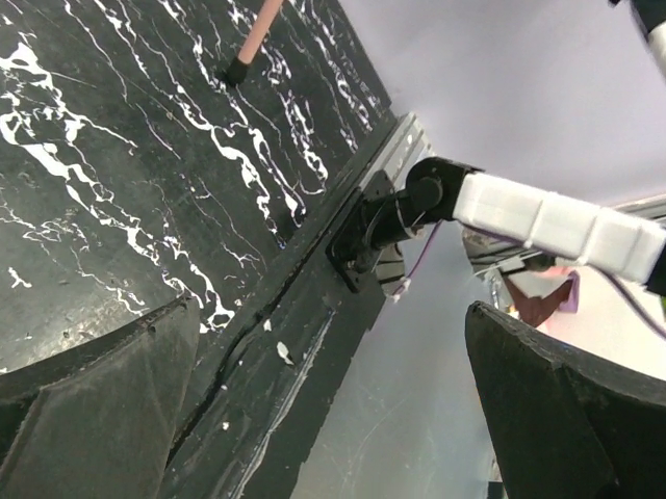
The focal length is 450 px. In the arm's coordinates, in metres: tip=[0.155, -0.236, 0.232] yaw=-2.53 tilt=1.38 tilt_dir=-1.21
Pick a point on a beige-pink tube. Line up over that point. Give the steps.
Beige-pink tube: at (258, 31)
Where the gripper would land: (54, 364)
Gap right in the image ≈ 0.084 m
Gap up in the image ≈ 0.306 m
Image right, in the arm's axes = (cos(yaw), sin(yaw)) = (cos(-2.53), sin(-2.53)) = (-0.819, -0.574)
Image up, in the arm's axes = (-sin(yaw), cos(yaw)) = (0.574, -0.819)
Move = gap right × image right + gap up × image up = 0.084 × (-0.819, -0.574) + 0.306 × (0.574, -0.819) = (0.107, -0.299) m
Goal = tip + move = (0.155, -0.236) + (0.107, -0.299) = (0.262, -0.535) m
Length of the move = √(0.107² + (-0.299)²) = 0.318 m
Already lined up (within 0.02 m)? 0.318 ≥ 0.02, so no
